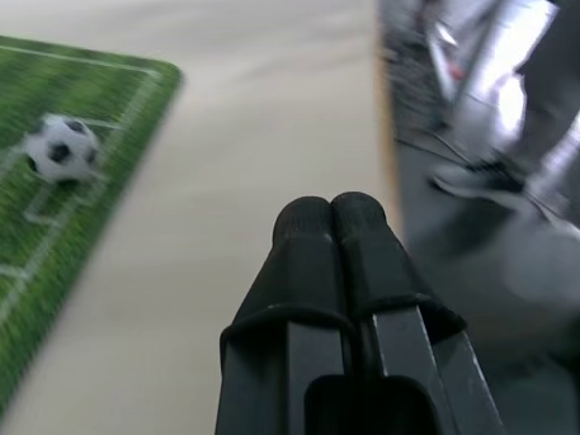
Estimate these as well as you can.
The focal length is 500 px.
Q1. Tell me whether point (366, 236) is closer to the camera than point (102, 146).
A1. Yes.

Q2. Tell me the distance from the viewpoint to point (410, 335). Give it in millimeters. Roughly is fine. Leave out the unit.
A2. 63

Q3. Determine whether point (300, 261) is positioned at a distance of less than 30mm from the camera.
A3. No.

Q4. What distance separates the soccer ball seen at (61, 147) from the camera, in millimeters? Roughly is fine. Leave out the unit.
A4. 179

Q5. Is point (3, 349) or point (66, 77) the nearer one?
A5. point (3, 349)

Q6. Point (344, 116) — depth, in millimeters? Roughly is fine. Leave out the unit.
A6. 239

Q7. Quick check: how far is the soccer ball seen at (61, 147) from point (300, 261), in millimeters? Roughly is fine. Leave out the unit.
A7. 138

